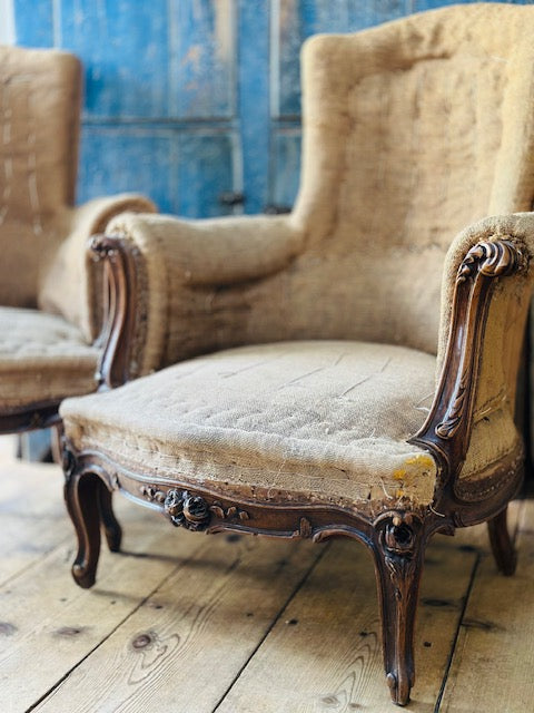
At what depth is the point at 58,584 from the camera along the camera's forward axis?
1.58m

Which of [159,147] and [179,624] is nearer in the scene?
[179,624]

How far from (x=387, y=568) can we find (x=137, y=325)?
72 centimetres

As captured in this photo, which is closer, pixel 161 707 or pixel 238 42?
pixel 161 707

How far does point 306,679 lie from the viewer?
49.4 inches

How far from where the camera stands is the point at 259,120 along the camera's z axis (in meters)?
2.26

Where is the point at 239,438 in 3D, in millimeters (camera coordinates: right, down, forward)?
(-41, 123, 1207)

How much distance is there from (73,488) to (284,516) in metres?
0.48

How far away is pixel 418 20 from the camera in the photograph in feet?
5.80

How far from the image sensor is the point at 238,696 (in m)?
1.21

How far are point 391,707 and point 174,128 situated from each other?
170cm

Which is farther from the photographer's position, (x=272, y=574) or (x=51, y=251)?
(x=51, y=251)

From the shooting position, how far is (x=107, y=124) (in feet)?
7.75

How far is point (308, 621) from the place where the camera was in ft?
4.72

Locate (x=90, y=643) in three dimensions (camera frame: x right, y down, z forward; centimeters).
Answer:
(-30, 49, 136)

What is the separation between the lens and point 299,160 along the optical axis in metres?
2.24

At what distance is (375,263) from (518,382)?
560 millimetres

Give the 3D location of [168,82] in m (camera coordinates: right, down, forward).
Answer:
(-0.28, -0.78, 2.30)

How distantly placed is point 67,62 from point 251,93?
506 mm

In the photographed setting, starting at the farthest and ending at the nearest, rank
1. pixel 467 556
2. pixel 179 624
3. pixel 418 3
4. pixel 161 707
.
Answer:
pixel 418 3 > pixel 467 556 > pixel 179 624 > pixel 161 707

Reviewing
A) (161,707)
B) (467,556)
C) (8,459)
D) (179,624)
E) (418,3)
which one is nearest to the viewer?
(161,707)

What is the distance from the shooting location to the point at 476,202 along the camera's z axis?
1641mm

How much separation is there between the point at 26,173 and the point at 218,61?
24.4 inches
